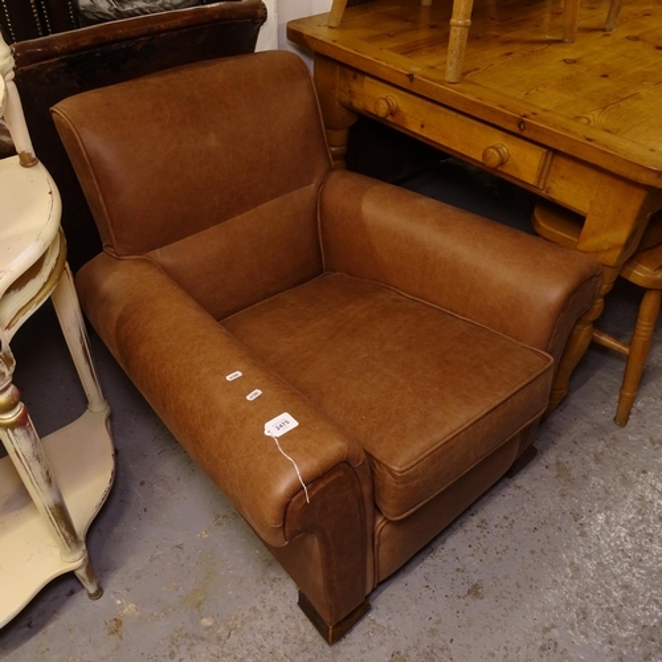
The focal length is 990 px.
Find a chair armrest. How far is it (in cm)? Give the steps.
Location: (217, 403)
Endpoints: (88, 265), (366, 527)
Span in pixels = √((366 − 88)² + (527 − 265)²) = 382 px
True span ≈ 66.8 cm
Depth = focal length × true span / span in pixels = 990 × 66.8 / 382 = 173.1 cm
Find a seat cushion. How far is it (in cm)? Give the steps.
Location: (400, 379)
Endpoints: (238, 313), (511, 432)
Span in pixels = √((511 − 238)² + (432 − 313)²) = 298 px
True span ≈ 59.1 cm
Depth = focal length × true span / span in pixels = 990 × 59.1 / 298 = 196.3 cm
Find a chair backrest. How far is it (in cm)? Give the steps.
Location: (207, 171)
Endpoints: (56, 107), (315, 221)
Span in pixels = √((315 − 56)² + (221 − 107)²) = 283 px
True span ≈ 59.4 cm
Depth = focal length × true span / span in pixels = 990 × 59.4 / 283 = 207.8 cm
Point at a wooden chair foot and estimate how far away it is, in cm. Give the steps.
Location: (335, 628)
Endpoints: (301, 609), (356, 622)
Span in pixels = √((356 − 301)² + (622 − 609)²) = 57 px
True span ≈ 11.4 cm
Depth = focal length × true span / span in pixels = 990 × 11.4 / 57 = 198.0 cm
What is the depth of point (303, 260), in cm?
228.0
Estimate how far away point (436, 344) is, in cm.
203.2
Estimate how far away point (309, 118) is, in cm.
219.4
